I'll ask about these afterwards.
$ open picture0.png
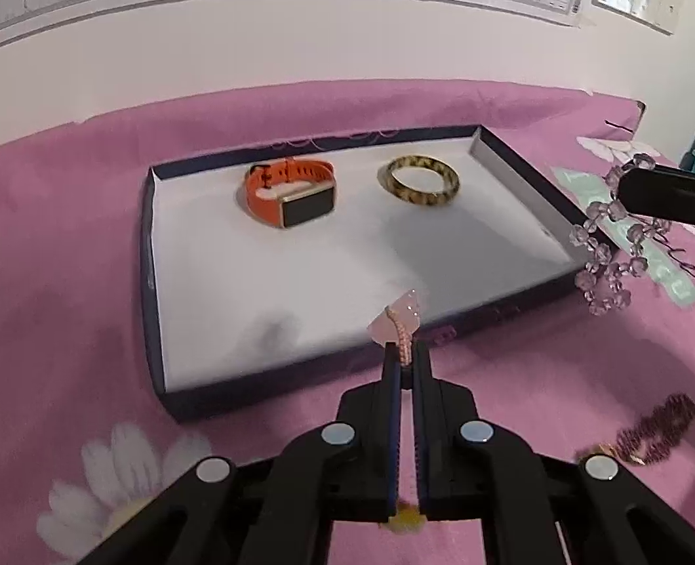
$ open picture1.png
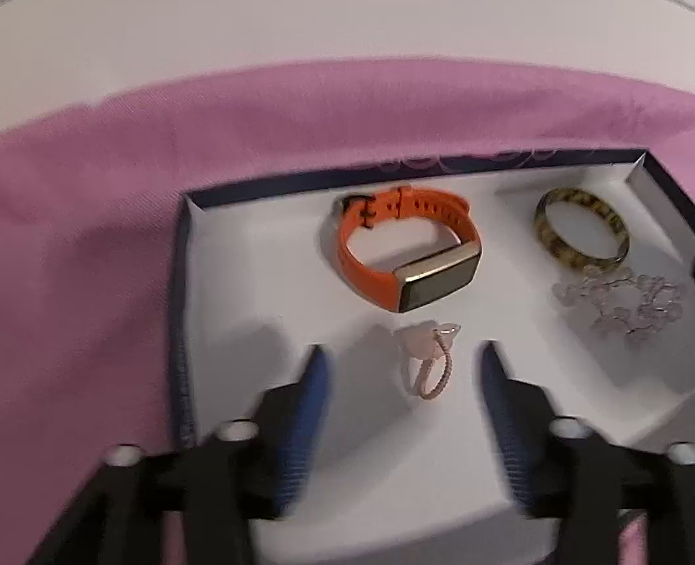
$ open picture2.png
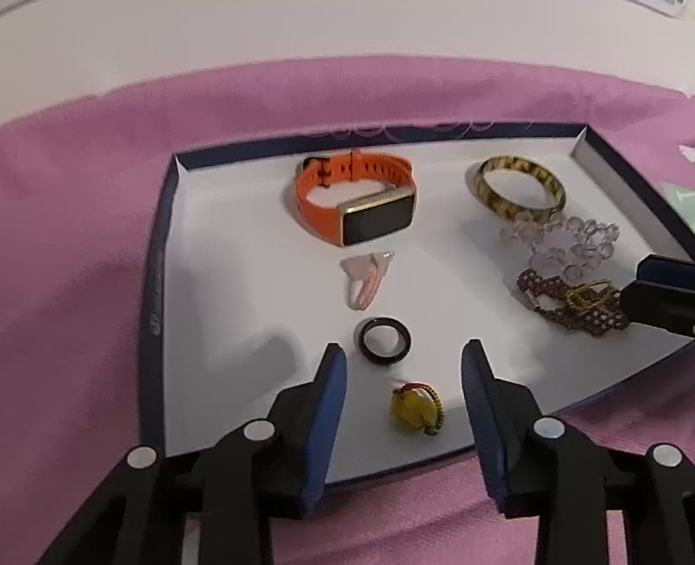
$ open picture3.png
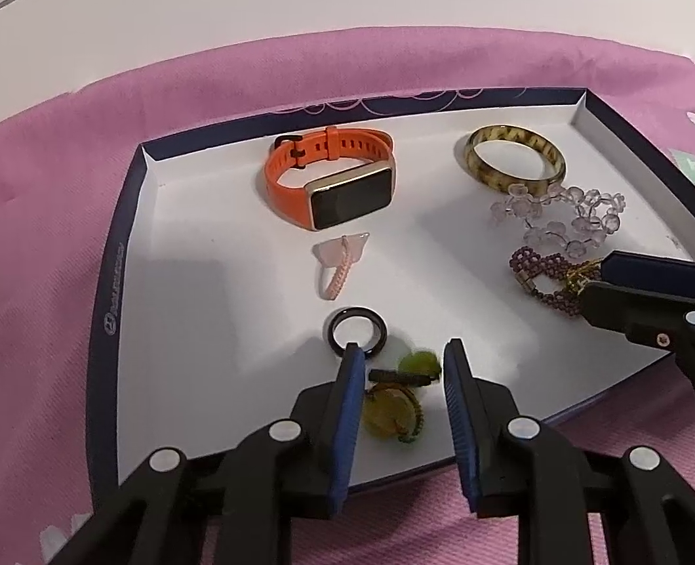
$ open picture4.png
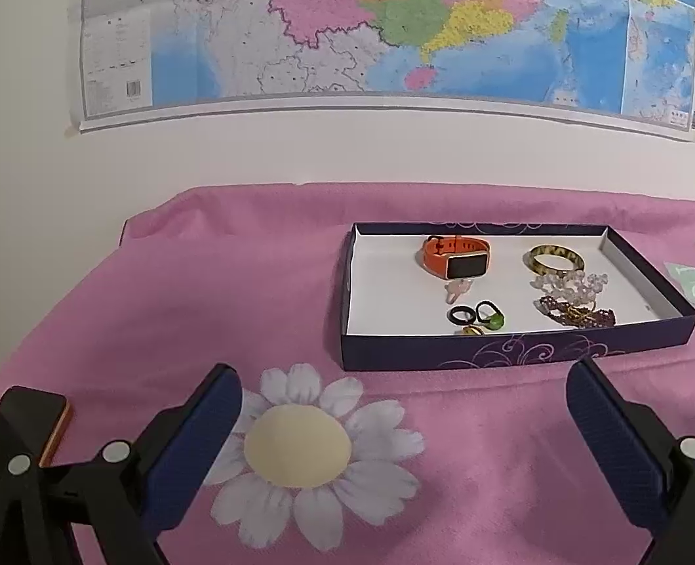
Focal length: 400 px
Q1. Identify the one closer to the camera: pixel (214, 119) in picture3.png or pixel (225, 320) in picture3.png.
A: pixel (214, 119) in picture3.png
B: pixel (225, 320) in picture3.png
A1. B

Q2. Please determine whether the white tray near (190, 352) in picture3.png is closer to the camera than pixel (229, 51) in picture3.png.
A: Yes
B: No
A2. A

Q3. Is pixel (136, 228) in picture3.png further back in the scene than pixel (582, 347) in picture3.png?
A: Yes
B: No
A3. A

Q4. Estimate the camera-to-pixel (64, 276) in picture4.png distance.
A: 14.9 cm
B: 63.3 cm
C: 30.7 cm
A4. B

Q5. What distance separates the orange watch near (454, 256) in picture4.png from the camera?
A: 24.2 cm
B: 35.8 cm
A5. B

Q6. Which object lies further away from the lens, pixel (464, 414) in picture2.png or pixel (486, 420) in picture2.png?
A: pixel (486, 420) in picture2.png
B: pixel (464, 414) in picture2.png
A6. B

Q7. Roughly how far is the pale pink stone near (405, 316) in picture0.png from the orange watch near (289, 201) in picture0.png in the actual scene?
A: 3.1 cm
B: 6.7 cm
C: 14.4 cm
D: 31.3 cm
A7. C

